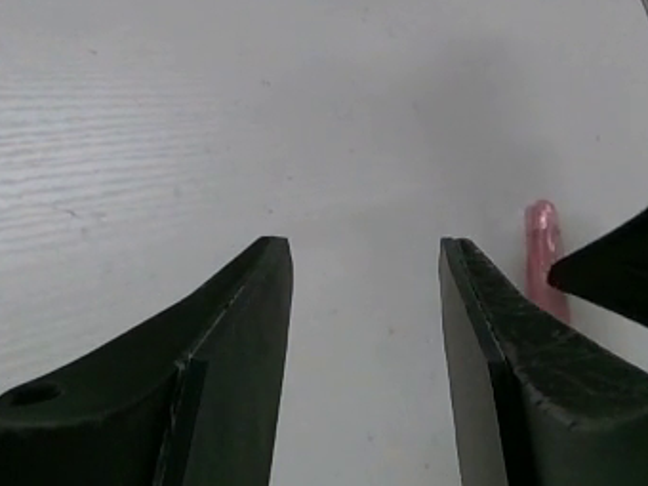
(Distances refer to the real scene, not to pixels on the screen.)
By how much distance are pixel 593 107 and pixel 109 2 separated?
0.37m

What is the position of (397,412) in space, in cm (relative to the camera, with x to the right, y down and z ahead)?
(3.4, 7.7, 34.9)

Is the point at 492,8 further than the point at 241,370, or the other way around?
the point at 492,8

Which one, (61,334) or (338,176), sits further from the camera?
(338,176)

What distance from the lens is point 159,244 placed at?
295 millimetres

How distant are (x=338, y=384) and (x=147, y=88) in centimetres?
14.9

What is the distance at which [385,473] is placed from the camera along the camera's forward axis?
1.104 feet

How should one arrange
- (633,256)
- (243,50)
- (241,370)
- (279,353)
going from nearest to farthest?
(241,370) → (279,353) → (243,50) → (633,256)

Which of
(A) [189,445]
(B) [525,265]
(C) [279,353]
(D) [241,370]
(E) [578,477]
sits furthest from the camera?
(B) [525,265]

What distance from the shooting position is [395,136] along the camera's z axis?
39.5 centimetres

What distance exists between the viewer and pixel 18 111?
274mm

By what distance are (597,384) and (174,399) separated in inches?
1.65

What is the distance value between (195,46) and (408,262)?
0.482ft

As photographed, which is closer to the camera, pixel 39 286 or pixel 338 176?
pixel 39 286

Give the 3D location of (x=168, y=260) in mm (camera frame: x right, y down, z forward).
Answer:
(-59, 6, 297)

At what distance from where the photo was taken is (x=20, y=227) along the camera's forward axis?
265 mm

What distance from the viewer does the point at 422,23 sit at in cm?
43.5

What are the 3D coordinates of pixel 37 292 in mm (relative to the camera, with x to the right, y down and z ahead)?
(-96, 16, 264)

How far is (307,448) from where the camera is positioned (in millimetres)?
314

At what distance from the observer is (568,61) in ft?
1.75

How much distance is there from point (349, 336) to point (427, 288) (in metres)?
0.06

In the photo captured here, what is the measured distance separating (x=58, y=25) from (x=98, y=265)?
0.10 meters

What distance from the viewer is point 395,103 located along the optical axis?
15.81 inches
